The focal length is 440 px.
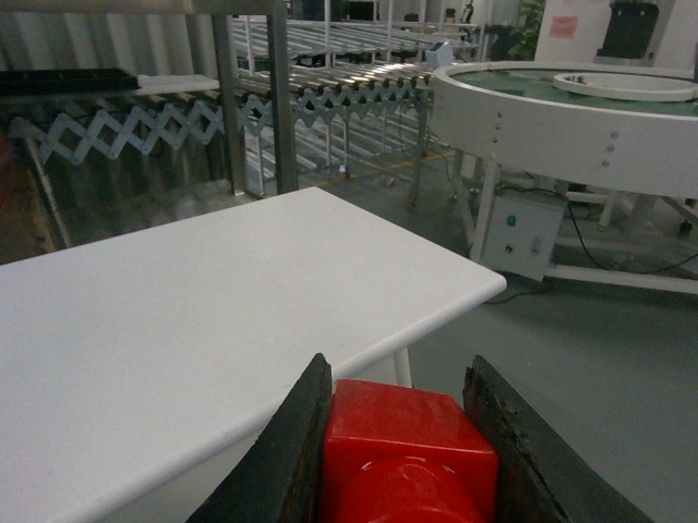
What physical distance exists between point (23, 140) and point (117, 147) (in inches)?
10.59

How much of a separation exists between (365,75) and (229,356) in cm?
222.4

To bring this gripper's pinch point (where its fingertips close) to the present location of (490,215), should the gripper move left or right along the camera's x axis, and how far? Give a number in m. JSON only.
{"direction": "right", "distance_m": 0.535}

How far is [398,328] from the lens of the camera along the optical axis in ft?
1.758

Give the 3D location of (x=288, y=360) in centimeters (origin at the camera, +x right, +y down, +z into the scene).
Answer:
(-7.2, 9.7, 48.5)

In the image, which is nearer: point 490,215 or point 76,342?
point 76,342

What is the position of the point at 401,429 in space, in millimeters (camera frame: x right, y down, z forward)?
(9, 30, 83)

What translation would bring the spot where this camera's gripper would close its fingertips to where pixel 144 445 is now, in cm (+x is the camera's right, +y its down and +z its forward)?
(-19.4, 13.0, 28.7)

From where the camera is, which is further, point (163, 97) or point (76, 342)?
point (163, 97)

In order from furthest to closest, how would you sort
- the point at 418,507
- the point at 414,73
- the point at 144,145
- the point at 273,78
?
1. the point at 414,73
2. the point at 144,145
3. the point at 273,78
4. the point at 418,507

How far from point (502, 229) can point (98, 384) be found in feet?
5.180

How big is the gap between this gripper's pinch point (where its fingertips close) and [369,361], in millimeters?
401

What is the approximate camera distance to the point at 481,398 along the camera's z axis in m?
0.083

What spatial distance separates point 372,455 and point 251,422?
14.40 inches

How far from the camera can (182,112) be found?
5.489 ft

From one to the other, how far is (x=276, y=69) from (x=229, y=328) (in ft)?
2.821

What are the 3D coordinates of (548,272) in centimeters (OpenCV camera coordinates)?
(82.4, 0.2, 185.3)

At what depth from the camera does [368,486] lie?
7.3 centimetres

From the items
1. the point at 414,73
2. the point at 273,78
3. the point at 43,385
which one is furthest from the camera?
the point at 414,73

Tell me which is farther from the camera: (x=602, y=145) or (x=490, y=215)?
(x=490, y=215)

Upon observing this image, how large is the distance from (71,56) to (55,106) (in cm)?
62.6

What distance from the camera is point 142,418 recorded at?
412mm

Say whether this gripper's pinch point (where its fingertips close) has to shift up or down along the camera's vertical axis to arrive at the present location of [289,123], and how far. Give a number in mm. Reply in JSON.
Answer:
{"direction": "up", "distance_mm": 444}

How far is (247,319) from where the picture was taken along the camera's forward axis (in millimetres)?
551

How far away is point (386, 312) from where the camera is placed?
566 millimetres

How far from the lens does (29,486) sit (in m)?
0.354

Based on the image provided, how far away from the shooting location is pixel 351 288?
61.4cm
